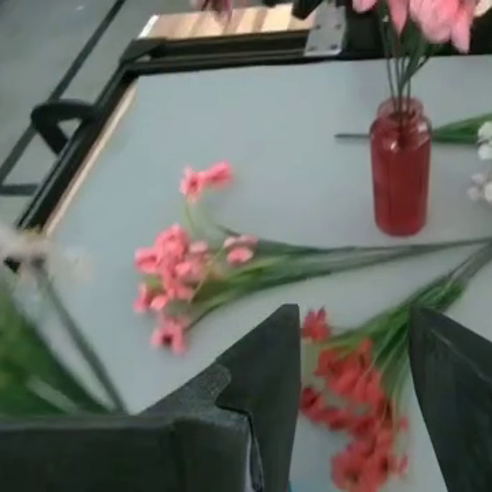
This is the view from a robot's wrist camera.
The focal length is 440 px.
If this photo were rotated 90 degrees clockwise, would the red vase be below or above the pink flower near [241, 253]? -> below
Reading the image line by line, starting at the top like a page of text, which of the pink flower near [241, 253] or the red vase comes later? -> the pink flower
Scanning this photo from bottom to top, which do you reach first, the pink flower near [241, 253] or the red vase? -> the pink flower
Which way, left or right in the camera view, would the red vase need to slide to close the horizontal gap with the pink flower near [241, 253]? -> left
